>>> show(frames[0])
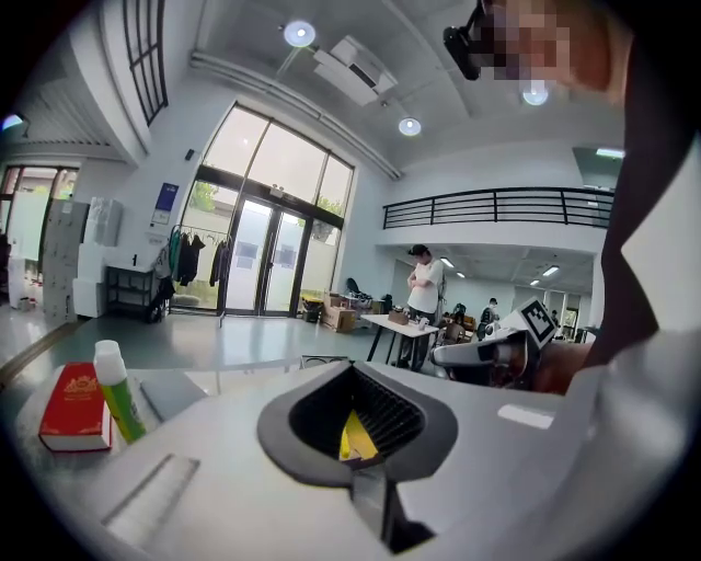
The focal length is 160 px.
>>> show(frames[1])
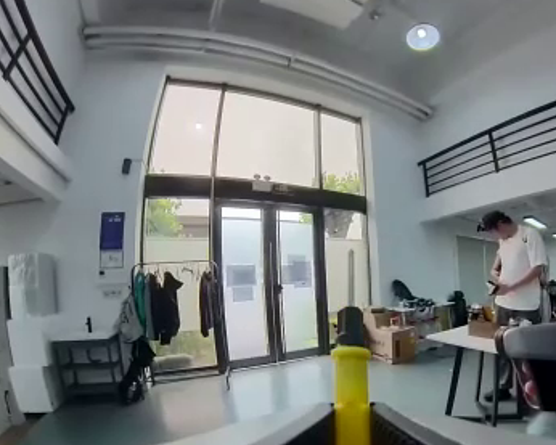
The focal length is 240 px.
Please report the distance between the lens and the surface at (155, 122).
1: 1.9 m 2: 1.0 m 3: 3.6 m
3
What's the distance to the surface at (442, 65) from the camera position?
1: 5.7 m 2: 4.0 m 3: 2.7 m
2
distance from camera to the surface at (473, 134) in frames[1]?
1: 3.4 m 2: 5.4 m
1
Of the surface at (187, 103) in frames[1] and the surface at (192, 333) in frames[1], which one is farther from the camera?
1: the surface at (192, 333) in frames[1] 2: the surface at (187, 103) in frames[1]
2
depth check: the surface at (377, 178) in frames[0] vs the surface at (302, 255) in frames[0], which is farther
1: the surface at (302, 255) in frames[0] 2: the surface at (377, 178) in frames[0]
2
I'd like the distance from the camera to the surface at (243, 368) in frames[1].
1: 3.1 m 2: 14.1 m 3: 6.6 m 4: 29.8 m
1
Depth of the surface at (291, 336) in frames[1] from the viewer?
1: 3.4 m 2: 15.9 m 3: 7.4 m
1
